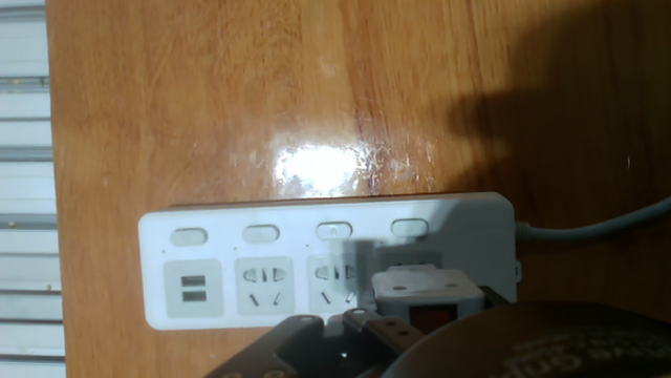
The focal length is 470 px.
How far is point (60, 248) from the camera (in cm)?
31.5
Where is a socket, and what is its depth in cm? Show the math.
Pixel: (264, 273)
Endpoints: (263, 258), (265, 314)
Apparent span = sqrt((265 - 263)^2 + (314 - 258)^2) = 56 px
True span: about 3.2 cm
Depth = focal length * true span / apparent span = 470 * 3.2 / 56 = 26.9 cm
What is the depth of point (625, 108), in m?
0.280
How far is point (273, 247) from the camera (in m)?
0.268
